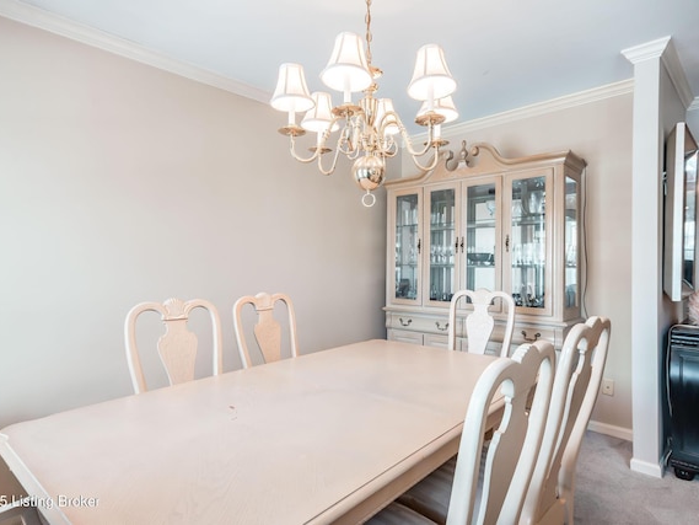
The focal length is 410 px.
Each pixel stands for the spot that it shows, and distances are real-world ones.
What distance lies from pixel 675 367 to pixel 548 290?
30.4 inches

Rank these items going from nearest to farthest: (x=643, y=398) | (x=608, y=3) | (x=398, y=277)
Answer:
(x=608, y=3) < (x=643, y=398) < (x=398, y=277)

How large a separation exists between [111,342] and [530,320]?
8.43 feet

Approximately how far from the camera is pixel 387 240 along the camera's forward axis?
3562 mm

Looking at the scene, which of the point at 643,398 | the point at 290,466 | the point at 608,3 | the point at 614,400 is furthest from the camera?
the point at 614,400

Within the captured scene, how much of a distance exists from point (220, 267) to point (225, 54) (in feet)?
4.16

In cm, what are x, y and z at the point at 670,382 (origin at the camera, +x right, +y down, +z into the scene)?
(180, 67, 224)

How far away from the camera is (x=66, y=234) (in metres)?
2.01

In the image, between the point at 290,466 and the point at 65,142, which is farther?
the point at 65,142

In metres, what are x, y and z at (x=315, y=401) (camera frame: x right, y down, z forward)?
(-0.11, 0.47, 1.36)

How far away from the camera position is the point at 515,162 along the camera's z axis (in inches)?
112

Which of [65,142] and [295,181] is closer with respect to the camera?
[65,142]

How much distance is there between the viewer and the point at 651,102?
2.18 meters

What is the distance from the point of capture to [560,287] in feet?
8.65

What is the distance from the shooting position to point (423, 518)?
1.17 m

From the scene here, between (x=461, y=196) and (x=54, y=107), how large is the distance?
258 cm

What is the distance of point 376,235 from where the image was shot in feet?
12.3

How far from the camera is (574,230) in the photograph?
281cm

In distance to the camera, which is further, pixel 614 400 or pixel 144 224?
pixel 614 400

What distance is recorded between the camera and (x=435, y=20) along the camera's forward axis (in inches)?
78.1

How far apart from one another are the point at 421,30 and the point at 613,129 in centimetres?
164

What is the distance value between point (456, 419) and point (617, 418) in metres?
2.29

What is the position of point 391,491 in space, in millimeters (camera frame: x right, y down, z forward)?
(94, 516, 913)
